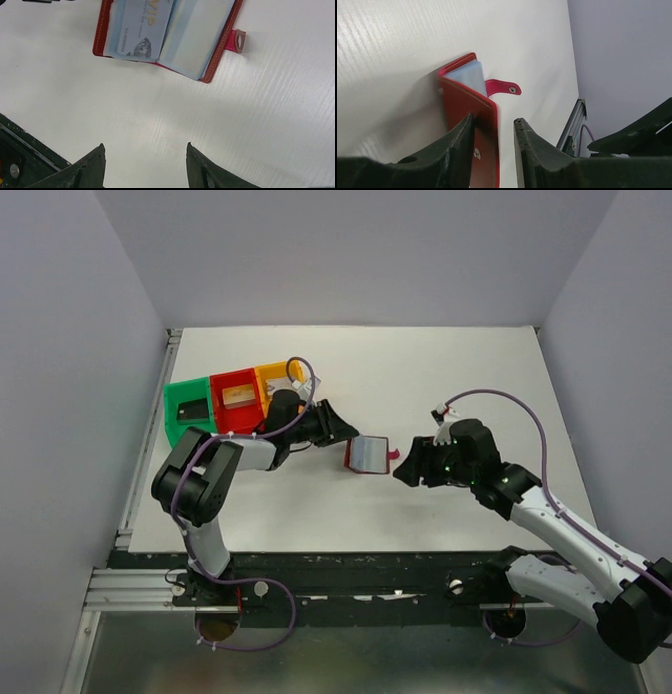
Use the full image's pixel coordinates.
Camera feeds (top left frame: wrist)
the card holder at x=167, y=28 forward distance from tips along the approach axis (cm): 18.0
sideways offset of the card holder at x=167, y=28 from fingertips (cm; count right as positive): 2.3
